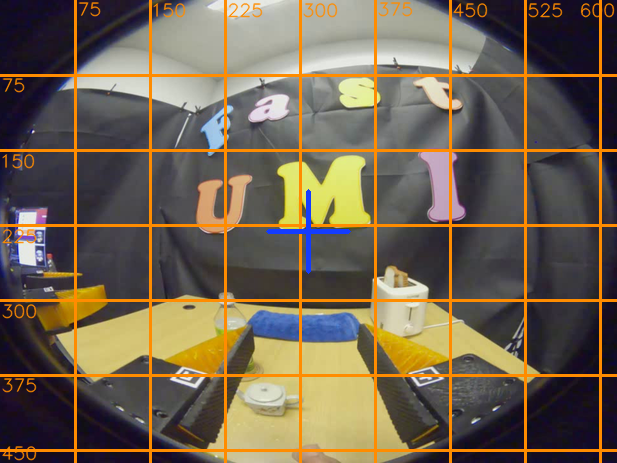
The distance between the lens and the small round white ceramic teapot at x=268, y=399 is 19 centimetres.
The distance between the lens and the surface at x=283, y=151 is 83 centimetres.
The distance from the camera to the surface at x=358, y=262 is 70 centimetres.
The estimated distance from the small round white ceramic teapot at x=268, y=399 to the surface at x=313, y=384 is 14 centimetres.
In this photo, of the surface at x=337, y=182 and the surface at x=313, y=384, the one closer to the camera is the surface at x=313, y=384.
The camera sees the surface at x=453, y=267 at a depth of 60 centimetres.
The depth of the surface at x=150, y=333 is 44 centimetres.
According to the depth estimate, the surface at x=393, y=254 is 66 centimetres from the camera.
